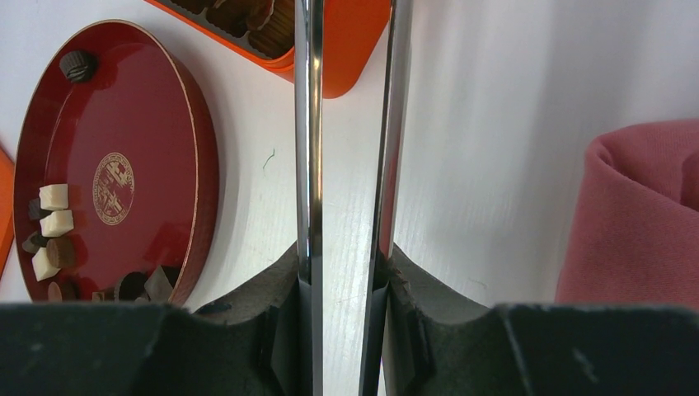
Pushed sideways the short way to the frame's border, which border does the red plate located at (119, 125) hit, right or left?

left

Suppose the arm on whichever side of the frame is closer handles the gold emblem. Is that the right-side arm?

no

